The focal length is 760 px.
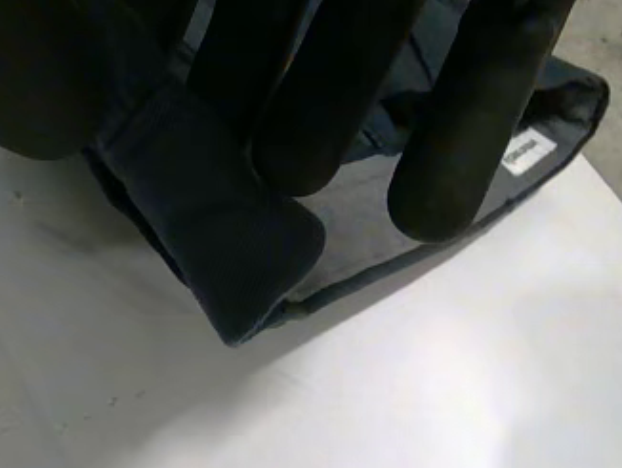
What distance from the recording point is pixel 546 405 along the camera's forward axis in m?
0.28

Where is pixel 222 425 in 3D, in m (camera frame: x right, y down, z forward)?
(-0.020, 0.044, 0.172)

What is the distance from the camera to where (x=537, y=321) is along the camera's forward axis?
0.33 meters

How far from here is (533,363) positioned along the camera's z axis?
0.978ft

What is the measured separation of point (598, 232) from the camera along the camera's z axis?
19.42 inches

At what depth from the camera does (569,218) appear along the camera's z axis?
1.533ft

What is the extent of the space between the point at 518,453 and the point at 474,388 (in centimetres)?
2.3

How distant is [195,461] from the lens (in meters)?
0.16

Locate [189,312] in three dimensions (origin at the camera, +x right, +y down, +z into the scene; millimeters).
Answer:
(-31, 20, 189)

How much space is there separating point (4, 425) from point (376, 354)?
121 mm

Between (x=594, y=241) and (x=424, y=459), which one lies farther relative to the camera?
(x=594, y=241)

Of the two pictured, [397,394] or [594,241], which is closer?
[397,394]

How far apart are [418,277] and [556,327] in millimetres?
89

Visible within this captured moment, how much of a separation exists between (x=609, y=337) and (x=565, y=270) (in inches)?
1.57

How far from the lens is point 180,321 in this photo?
0.606 ft

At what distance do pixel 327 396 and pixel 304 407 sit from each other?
11mm

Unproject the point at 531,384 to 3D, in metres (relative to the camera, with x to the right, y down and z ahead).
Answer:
(0.078, 0.054, 0.286)

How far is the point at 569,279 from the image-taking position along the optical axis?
391mm

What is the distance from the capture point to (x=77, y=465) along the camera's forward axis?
14.3 centimetres

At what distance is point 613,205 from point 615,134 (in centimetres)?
6.3
